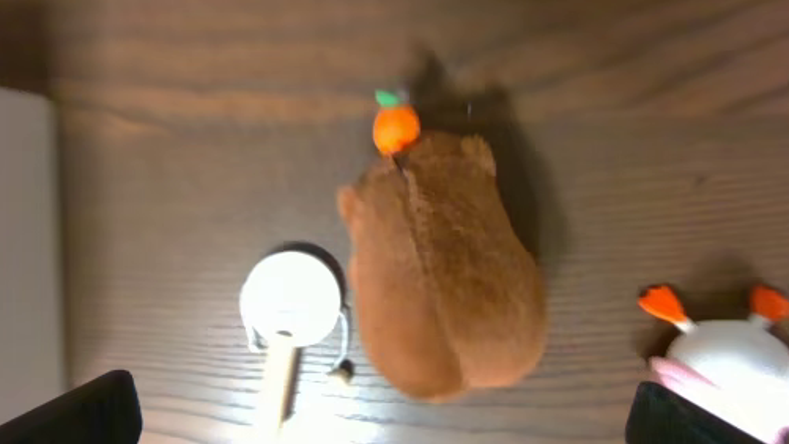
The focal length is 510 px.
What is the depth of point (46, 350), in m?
0.290
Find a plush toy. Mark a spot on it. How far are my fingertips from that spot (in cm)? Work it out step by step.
Where the fingertips would meet: at (378, 418), depth ≈ 9.5 cm
Plush toy: at (444, 277), depth ≈ 19.5 cm
Forward = object depth − fingertip depth = 19.5 − 9.5 = 10.0 cm
Right of the fingertips ≈ 2.5 cm
Down from the fingertips ≈ -1.7 cm
Distance = √(forward² + right² + down²) = √(10.0² + 2.5² + (-1.7)²) = 10.4 cm
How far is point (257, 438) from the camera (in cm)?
29.0
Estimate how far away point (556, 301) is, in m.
0.260
